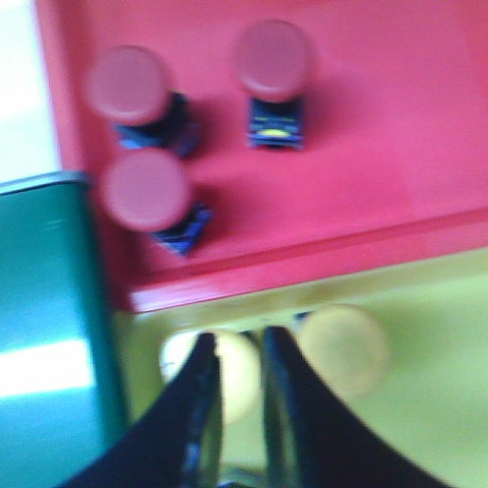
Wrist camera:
If the image were flipped top to bottom before planning, on which side, right or left, would the red tray at pixel (435, 155) appear?
=> right
Would the red tray at pixel (435, 155) be on the left or right hand side of a person looking over the camera's shoulder?
=> right
